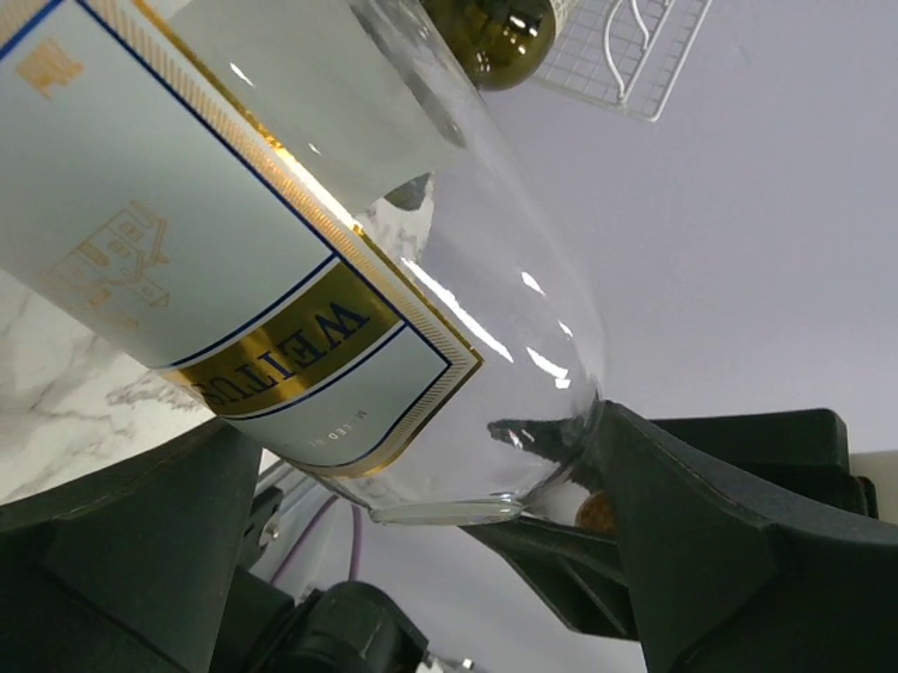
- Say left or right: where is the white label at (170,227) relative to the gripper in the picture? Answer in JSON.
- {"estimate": "left"}
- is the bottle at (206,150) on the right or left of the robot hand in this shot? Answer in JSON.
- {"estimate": "left"}
